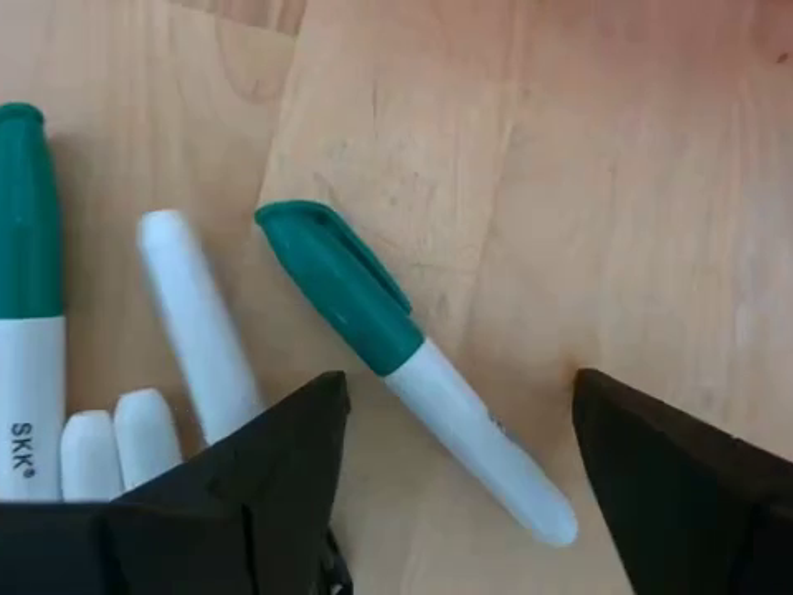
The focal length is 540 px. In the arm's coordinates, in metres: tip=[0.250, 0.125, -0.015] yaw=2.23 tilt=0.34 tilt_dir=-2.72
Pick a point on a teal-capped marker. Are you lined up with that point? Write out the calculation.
Teal-capped marker: at (408, 367)
Going straight down, the gripper lands at: (454, 391)
Offset right in the image: about -0.011 m
Offset up in the image: about 0.007 m
Image right, in the arm's axes = (cos(yaw), sin(yaw)) = (cos(2.23), sin(2.23)) = (-0.612, 0.790)
Image up, in the arm's axes = (-sin(yaw), cos(yaw)) = (-0.790, -0.612)
Move = offset right * image right + offset up * image up = -0.011 * (-0.612, 0.790) + 0.007 * (-0.790, -0.612) = (0.001, -0.013) m
Target = tip + move = (0.250, 0.125) + (0.001, -0.013) = (0.251, 0.112) m
Length of the move = sqrt(0.001^2 + (-0.013)^2) = 0.013 m
Lined up (within 0.02 m)? 0.013 < 0.02, so yes
